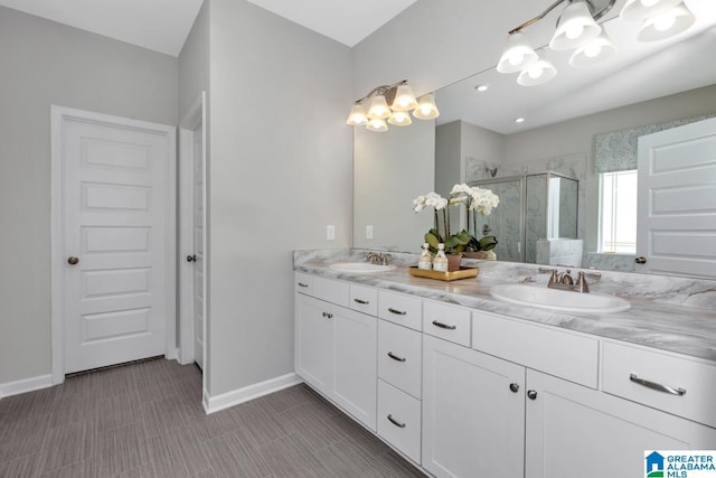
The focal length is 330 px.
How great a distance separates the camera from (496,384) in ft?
3.92

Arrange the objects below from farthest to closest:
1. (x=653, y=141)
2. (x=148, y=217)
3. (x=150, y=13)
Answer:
(x=148, y=217)
(x=150, y=13)
(x=653, y=141)

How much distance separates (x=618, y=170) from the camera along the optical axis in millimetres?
1431

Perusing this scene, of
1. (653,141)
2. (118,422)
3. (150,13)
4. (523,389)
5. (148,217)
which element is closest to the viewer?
(523,389)

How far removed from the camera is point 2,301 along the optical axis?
2.27 meters

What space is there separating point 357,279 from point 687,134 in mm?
1502

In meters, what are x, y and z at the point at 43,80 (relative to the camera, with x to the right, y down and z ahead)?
(-2.27, -1.14, 2.38)

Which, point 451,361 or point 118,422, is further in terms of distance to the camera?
point 118,422

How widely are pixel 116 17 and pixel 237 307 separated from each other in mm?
2259

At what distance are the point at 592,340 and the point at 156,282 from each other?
10.3ft

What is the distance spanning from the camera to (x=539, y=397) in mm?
1079

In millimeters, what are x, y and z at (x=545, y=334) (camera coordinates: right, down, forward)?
(601, 305, 1060)

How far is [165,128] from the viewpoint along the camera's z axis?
287 centimetres

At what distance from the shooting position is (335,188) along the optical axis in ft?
8.73

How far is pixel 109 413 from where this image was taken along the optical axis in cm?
208

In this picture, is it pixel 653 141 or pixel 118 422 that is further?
pixel 118 422

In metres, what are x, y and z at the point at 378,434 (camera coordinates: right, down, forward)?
(0.11, 1.01, 1.70)

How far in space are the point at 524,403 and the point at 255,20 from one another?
8.67ft

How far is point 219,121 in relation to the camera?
6.88 feet

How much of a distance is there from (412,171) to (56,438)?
2650mm

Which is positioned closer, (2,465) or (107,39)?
(2,465)

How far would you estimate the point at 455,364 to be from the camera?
4.36ft

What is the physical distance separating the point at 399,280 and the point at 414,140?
1133mm
